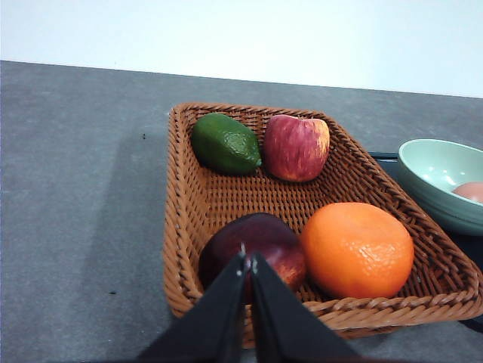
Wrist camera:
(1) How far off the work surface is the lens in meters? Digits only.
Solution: 0.21
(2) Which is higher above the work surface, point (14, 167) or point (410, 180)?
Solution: point (410, 180)
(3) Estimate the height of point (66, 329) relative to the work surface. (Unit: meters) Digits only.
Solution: 0.00
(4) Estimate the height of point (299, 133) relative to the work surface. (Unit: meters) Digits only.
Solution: 0.08
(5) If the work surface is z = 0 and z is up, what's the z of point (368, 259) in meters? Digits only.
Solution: 0.06
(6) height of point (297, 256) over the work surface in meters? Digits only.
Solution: 0.06
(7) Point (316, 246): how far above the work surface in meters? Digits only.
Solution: 0.06
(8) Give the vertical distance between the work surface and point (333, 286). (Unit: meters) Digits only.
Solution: 0.04
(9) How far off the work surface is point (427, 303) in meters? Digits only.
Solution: 0.06
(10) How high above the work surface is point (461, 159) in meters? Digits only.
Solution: 0.05
